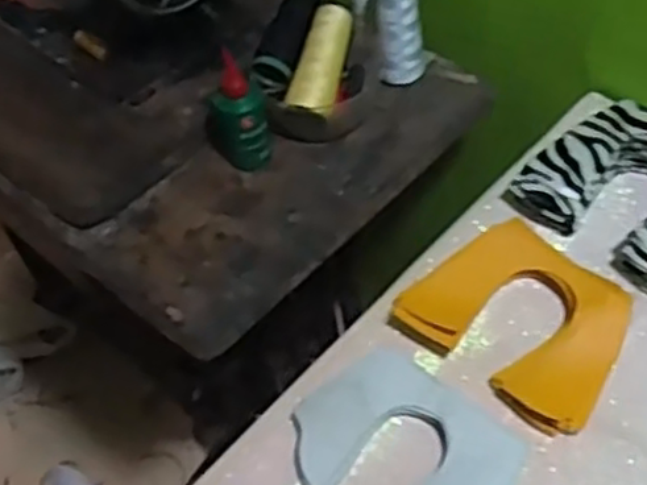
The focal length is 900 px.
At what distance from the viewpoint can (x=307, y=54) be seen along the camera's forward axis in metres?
0.832

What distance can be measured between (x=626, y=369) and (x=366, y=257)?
0.595 meters

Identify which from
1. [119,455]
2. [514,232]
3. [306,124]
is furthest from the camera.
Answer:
[119,455]

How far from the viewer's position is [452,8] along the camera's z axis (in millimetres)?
933

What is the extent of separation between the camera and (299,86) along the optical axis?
2.693ft

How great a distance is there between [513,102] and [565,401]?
38.9cm

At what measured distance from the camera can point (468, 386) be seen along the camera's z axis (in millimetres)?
651

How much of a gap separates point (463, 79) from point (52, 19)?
45.5 centimetres

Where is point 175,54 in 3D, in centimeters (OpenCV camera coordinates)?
(-14.6, -18.8, 91.6)

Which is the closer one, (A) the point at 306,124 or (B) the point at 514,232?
(B) the point at 514,232

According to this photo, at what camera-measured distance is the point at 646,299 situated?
26.86 inches

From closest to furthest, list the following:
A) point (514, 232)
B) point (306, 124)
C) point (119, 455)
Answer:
point (514, 232), point (306, 124), point (119, 455)

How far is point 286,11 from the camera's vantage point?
855 mm

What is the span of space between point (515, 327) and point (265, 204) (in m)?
0.251

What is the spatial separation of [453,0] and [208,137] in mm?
292

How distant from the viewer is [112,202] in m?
0.846

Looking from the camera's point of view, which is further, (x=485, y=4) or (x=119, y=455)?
(x=119, y=455)

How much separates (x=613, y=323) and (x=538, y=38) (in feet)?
1.065

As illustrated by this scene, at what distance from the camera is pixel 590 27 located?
804 millimetres

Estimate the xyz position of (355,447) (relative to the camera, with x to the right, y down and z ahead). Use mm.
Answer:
(23, 142, 631)

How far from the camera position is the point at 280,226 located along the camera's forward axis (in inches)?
31.11

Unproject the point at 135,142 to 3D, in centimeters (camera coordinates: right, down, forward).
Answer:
(-17.2, -9.2, 84.5)

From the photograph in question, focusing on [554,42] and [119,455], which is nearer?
[554,42]
